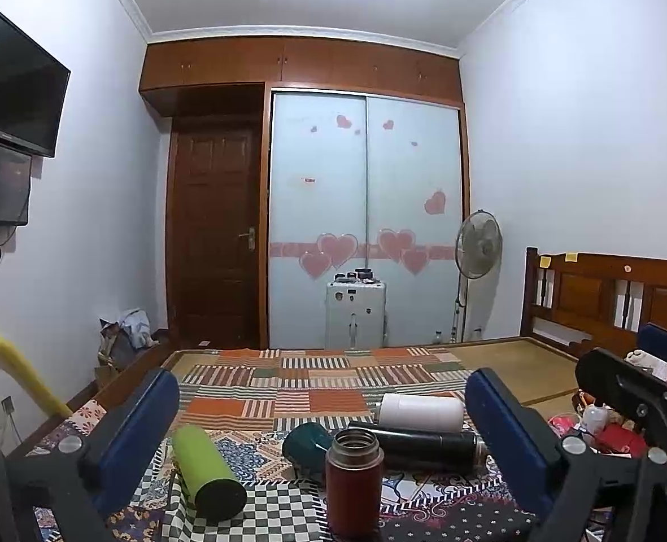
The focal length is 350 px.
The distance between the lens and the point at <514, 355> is 1.480 meters.
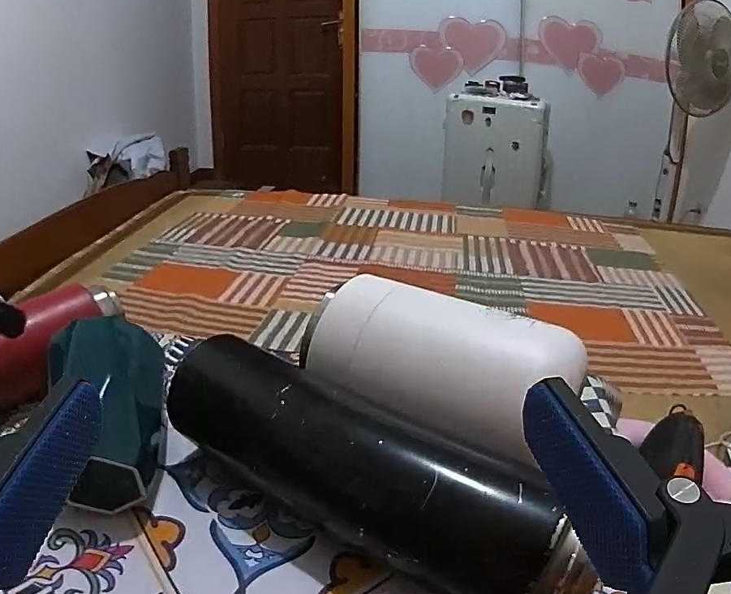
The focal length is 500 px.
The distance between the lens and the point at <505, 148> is 1.653 meters.
